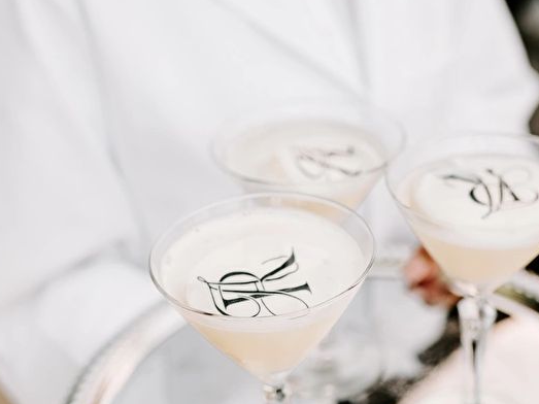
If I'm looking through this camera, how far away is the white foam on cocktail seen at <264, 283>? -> I'd say 65.2 centimetres.
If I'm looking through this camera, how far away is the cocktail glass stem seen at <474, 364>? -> I'd say 78.8 centimetres.
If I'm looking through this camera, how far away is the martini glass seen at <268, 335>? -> I'd say 64.1 centimetres.
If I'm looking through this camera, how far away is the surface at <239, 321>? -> I'd say 62.6 centimetres.
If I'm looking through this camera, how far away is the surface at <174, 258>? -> I'd say 68.3 centimetres.
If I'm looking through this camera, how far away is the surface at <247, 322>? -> I'd say 62.7 centimetres.
